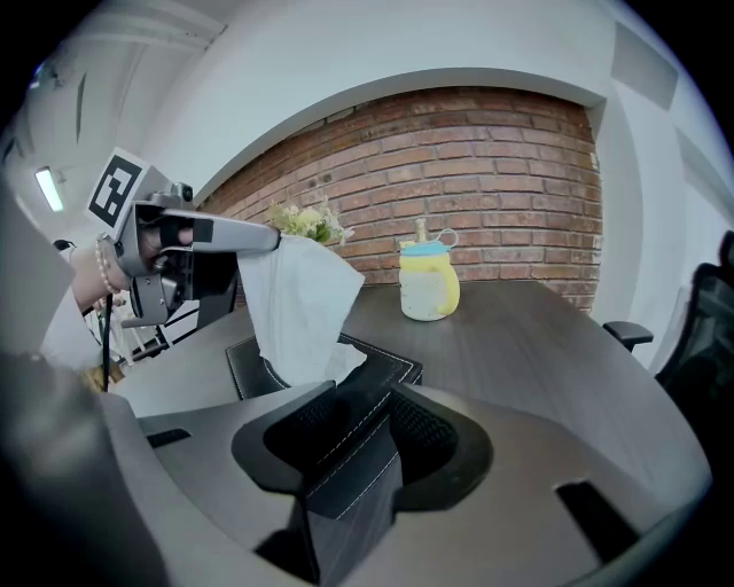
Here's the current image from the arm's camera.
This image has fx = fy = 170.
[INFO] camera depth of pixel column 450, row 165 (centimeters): 44.0
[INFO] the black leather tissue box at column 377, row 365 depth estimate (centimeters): 13.5
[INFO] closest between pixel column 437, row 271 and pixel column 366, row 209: pixel column 437, row 271
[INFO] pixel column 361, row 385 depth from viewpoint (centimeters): 11.8
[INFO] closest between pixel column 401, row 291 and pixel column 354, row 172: pixel column 401, row 291
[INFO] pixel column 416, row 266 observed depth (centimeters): 33.2
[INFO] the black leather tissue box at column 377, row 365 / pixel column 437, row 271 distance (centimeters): 24.9
